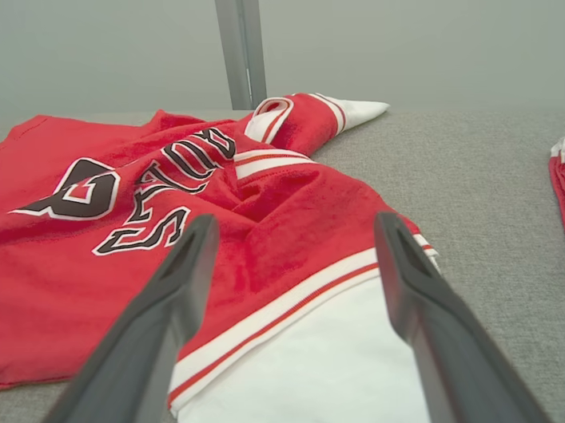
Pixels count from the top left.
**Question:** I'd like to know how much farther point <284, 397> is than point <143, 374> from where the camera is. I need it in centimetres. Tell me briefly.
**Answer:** Depth difference is 11.2 cm.

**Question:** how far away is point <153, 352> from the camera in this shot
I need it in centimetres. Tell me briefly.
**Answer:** Somewhere near 7.1 cm.

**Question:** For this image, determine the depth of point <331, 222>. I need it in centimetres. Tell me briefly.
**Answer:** About 23.6 cm from the camera.

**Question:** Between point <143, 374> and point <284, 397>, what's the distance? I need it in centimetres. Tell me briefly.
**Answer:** Somewhere around 12.8 cm.

